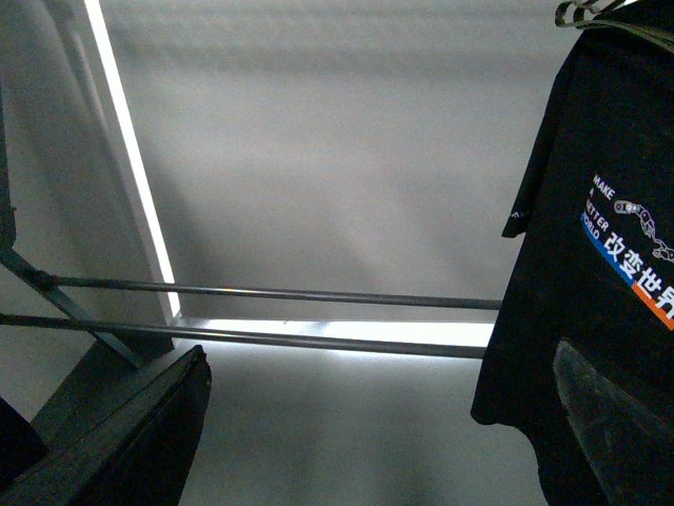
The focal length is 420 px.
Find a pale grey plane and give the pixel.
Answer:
(337,147)

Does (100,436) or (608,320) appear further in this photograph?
(608,320)

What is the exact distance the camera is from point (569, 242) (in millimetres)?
620

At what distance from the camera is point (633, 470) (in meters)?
0.08

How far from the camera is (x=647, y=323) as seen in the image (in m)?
0.49

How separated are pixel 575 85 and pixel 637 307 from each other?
29.2 centimetres

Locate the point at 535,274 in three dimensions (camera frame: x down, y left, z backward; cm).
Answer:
(2.6, -32.0, -67.6)

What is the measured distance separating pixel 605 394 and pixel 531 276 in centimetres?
65.6

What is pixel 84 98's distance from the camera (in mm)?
1463

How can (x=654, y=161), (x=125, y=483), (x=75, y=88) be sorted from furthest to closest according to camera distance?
(x=75, y=88) > (x=654, y=161) > (x=125, y=483)

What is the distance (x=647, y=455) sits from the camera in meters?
0.07

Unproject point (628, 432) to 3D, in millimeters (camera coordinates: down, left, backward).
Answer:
(32, -54, -77)

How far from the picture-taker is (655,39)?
404 millimetres

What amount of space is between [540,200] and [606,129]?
5.56 inches

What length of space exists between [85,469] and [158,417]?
0.047ft

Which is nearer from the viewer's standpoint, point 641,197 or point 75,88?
point 641,197

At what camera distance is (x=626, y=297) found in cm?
52.4

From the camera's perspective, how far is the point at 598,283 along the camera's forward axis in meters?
0.57

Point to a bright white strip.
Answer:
(421, 332)
